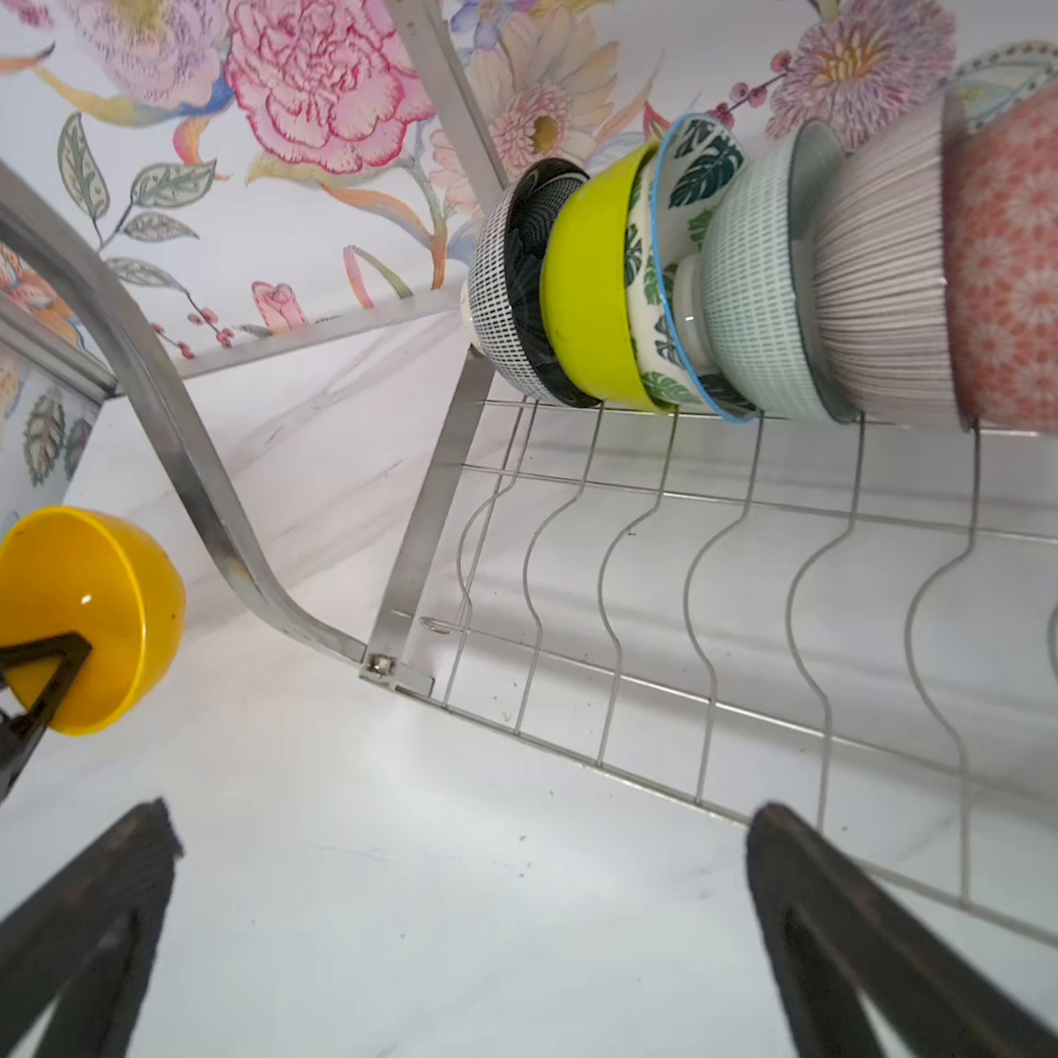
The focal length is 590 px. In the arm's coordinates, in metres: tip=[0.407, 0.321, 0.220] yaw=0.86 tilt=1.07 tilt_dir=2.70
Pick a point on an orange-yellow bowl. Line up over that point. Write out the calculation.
Orange-yellow bowl: pixel (82, 575)
Spot straight below the gripper: (660, 862)
Error right in the image ~ -0.293 m
Error up in the image ~ 0.145 m
Image right, in the arm's axes = (cos(yaw), sin(yaw)) = (cos(0.86), sin(0.86)) = (0.652, 0.758)
Image up, in the arm's axes = (-sin(yaw), cos(yaw)) = (-0.758, 0.652)
Move = error right * image right + error up * image up = -0.293 * (0.652, 0.758) + 0.145 * (-0.758, 0.652) = (-0.301, -0.128) m
New position = tip + move = (0.407, 0.321) + (-0.301, -0.128) = (0.106, 0.193) m
Length of the move = sqrt((-0.301)**2 + (-0.128)**2) = 0.327 m
Lined up before the move (within 0.02 m)? 0.327 >= 0.02, so no
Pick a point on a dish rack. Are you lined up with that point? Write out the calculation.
Dish rack: pixel (1017, 736)
Spot straight below the gripper: (660, 862)
Error right in the image ~ 0.136 m
Error up in the image ~ 0.035 m
Image right, in the arm's axes = (cos(yaw), sin(yaw)) = (cos(0.86), sin(0.86)) = (0.652, 0.758)
Image up, in the arm's axes = (-sin(yaw), cos(yaw)) = (-0.758, 0.652)
Move = error right * image right + error up * image up = 0.136 * (0.652, 0.758) + 0.035 * (-0.758, 0.652) = (0.062, 0.126) m
New position = tip + move = (0.407, 0.321) + (0.062, 0.126) = (0.469, 0.447) m
Length of the move = sqrt(0.062**2 + 0.126**2) = 0.140 m
Lined up (within 0.02 m)? 0.140 >= 0.02, so no
